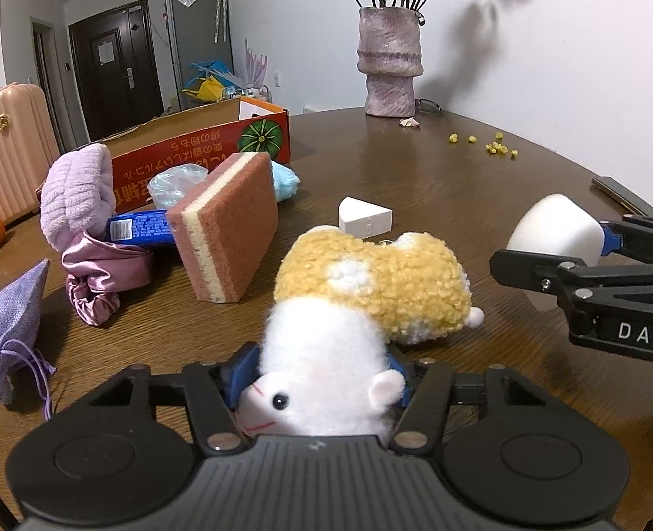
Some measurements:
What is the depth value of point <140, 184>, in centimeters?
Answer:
Approximately 31.7 centimeters
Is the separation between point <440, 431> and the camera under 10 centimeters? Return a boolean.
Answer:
True
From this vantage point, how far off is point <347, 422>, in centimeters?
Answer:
Approximately 9.8 centimeters
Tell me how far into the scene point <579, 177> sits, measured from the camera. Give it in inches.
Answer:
Approximately 15.4 inches
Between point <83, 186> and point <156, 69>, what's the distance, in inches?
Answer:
Approximately 184.5 inches
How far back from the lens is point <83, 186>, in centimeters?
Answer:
Approximately 18.4 centimeters
